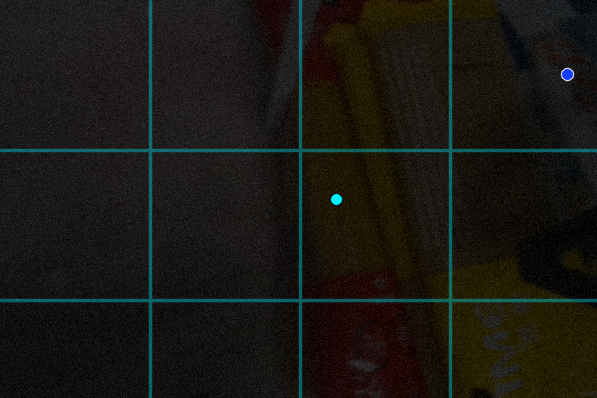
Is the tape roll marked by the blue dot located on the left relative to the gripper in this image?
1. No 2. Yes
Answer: 1.
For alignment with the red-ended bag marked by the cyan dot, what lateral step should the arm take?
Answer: 0.2 centimeters to the left.
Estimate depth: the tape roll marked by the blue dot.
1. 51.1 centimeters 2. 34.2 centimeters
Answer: 2.
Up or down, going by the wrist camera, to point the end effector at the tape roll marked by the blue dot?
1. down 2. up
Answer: 2.
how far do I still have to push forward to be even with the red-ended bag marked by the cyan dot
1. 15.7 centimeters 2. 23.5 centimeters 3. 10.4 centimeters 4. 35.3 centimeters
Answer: 3.
